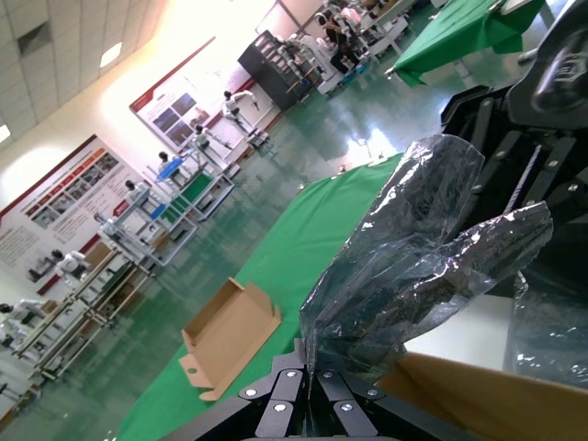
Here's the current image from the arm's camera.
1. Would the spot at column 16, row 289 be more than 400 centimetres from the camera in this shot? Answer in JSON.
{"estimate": true}
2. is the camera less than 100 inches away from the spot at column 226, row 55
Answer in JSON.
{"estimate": false}
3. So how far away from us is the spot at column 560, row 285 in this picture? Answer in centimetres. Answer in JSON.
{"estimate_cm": 40.0}
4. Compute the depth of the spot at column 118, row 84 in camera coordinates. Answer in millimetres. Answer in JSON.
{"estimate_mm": 7261}
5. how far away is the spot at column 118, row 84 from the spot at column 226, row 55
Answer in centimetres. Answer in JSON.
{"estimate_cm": 240.3}
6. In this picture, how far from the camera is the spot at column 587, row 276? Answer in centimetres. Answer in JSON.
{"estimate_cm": 37.1}
